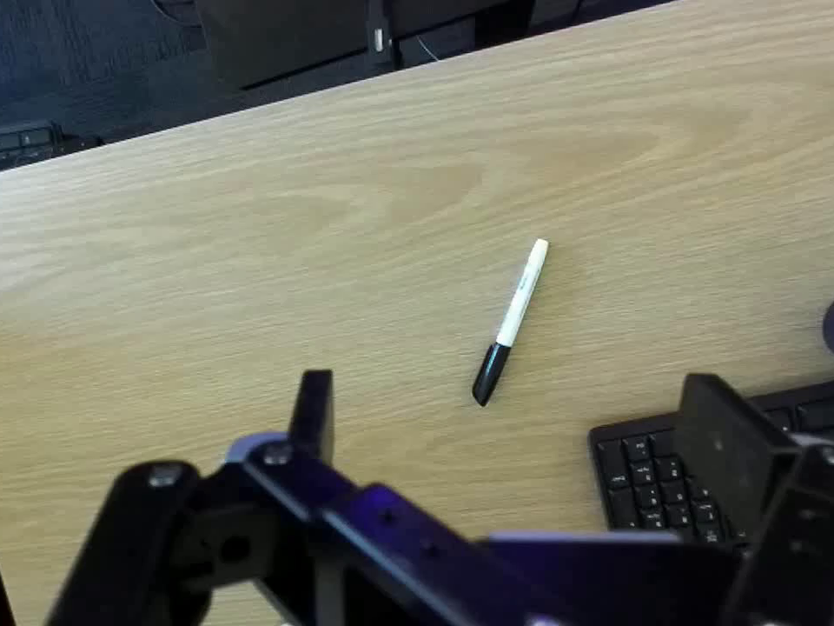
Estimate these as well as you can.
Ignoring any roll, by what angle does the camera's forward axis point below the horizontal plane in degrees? around 79 deg
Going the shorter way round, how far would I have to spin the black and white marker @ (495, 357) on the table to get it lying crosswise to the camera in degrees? around 69 deg
